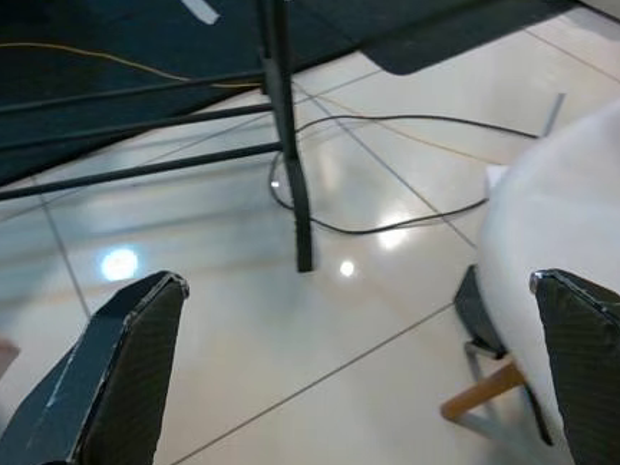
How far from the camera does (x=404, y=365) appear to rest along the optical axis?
78.3 cm

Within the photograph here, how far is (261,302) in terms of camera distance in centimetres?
85.3

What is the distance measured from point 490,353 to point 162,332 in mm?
748

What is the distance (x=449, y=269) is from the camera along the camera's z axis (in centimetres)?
88.3

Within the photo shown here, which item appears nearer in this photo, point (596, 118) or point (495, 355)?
point (596, 118)

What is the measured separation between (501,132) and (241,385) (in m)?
0.662

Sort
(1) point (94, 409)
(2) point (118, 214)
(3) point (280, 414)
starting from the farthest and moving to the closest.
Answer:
(2) point (118, 214) → (3) point (280, 414) → (1) point (94, 409)

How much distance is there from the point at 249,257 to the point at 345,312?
17.5cm

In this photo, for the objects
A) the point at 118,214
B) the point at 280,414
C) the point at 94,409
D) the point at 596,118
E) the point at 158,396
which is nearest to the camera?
the point at 94,409

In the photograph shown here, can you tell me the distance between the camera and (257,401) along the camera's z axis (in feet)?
2.479

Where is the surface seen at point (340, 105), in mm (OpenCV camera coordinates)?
(59, -249, 1153)

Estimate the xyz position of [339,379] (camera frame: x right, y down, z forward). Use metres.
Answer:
(0.037, 0.193, 0.771)

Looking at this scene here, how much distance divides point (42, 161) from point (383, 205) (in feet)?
2.007

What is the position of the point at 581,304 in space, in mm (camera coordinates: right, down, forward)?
(43, 11, 92)

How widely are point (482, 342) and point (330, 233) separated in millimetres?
287

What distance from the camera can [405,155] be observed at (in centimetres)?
104.8

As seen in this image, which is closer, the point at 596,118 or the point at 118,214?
the point at 596,118

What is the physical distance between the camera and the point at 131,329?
8.3cm

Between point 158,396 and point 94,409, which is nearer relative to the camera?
point 94,409

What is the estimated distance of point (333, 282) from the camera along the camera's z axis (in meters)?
0.873

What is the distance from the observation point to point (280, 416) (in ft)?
2.422

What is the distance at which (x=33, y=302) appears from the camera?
2.815 feet

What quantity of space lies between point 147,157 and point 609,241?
845mm
